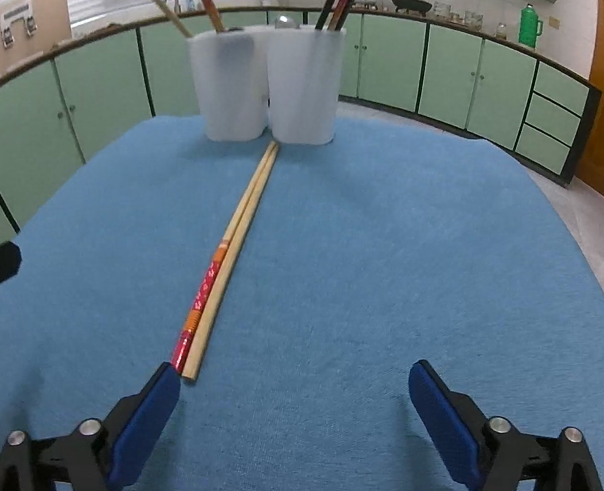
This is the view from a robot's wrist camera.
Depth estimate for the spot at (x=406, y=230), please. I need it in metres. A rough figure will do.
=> Approximately 0.20 m.
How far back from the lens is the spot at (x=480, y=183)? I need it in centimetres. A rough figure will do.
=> Approximately 26 cm.
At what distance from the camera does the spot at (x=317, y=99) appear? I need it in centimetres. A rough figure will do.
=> Approximately 26 cm.
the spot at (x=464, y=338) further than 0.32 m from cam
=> No.
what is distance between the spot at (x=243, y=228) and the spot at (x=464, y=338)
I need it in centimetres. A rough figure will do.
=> Approximately 15 cm.
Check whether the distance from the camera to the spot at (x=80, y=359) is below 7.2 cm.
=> No.
